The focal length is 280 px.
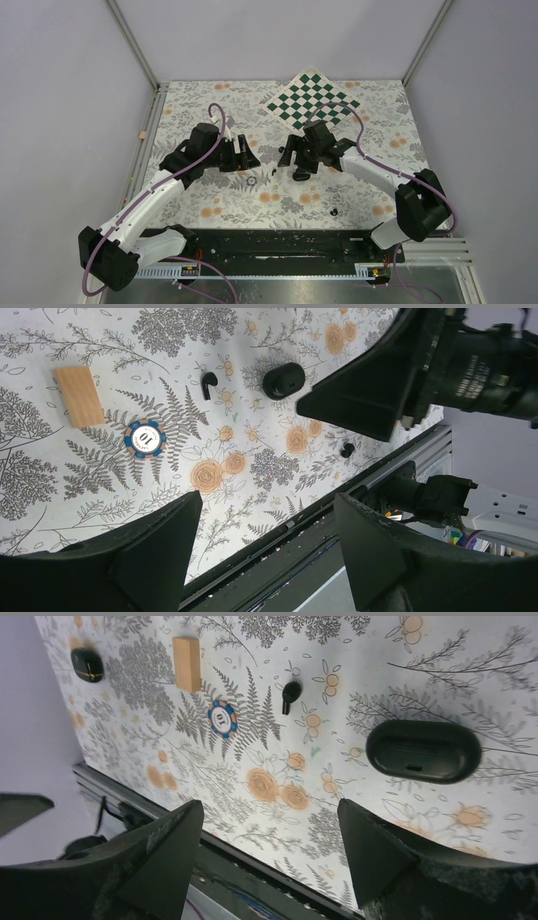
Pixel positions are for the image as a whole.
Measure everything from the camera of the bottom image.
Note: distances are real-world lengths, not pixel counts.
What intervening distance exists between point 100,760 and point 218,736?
1.170 ft

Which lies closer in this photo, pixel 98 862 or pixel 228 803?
pixel 98 862

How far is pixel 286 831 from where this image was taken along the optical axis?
300 millimetres

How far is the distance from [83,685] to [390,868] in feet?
1.728

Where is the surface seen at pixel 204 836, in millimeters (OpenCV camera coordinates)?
(-100, 98, 410)

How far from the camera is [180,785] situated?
393 mm

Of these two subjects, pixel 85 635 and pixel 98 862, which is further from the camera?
pixel 85 635

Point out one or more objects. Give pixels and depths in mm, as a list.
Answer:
- blue poker chip (222, 720): 285 mm
- charging case (423, 751): 166 mm

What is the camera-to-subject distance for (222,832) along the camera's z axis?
0.375 metres

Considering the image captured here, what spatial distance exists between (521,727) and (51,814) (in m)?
0.831

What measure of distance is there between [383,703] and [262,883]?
0.931ft

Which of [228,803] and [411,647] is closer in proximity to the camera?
[411,647]

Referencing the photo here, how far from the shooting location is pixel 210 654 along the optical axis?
0.863 ft

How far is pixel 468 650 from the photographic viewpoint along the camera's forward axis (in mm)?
154

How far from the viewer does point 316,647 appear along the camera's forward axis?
0.203 metres

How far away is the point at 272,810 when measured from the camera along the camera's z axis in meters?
0.300

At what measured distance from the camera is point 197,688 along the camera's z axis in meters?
0.286

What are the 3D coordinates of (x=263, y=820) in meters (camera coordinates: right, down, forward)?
(-0.009, 0.057, 0.316)
